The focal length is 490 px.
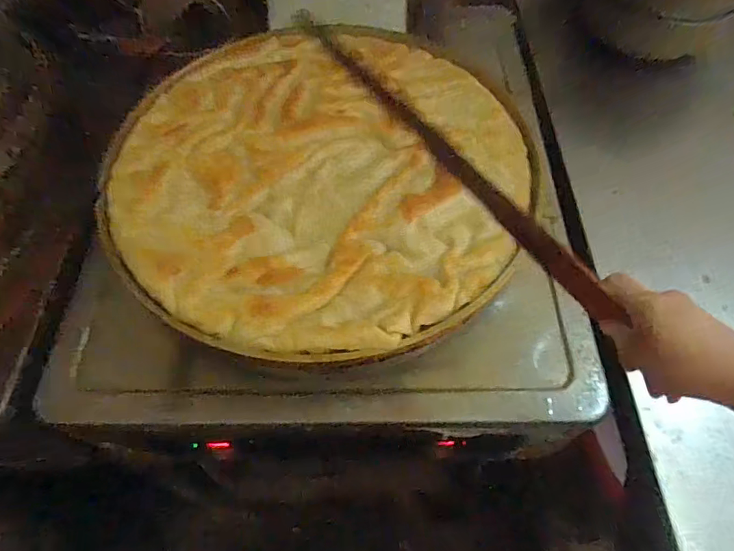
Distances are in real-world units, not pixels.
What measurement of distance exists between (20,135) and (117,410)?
365 mm

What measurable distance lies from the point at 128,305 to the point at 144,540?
302 millimetres

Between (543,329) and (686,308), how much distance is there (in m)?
0.26

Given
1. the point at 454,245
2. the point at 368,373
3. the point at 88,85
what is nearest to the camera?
the point at 454,245

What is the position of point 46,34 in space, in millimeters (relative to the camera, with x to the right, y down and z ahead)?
(-415, -312, 635)

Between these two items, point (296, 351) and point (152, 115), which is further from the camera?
point (152, 115)

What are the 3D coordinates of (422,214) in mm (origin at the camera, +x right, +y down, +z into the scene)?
(66, -73, 580)

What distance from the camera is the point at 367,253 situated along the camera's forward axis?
56.1 centimetres

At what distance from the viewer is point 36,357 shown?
57.8cm

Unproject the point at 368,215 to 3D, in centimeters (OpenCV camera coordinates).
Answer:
(0.2, -7.2, 58.4)

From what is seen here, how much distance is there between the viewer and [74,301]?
618 millimetres

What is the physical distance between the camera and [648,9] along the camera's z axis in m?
0.80

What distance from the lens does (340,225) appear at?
582mm

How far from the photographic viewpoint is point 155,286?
1.766 feet

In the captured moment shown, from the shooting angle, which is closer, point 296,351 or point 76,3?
point 296,351

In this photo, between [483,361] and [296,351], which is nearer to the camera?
[296,351]

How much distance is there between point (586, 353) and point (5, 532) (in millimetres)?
669

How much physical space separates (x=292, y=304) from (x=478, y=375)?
0.25 metres

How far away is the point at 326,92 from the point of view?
2.316 ft

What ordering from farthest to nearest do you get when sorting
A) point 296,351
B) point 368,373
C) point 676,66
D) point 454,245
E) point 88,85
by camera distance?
point 676,66, point 88,85, point 368,373, point 454,245, point 296,351

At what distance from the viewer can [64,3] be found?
2.134ft

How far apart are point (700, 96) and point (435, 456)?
2.390 ft

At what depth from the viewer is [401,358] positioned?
62.2 centimetres
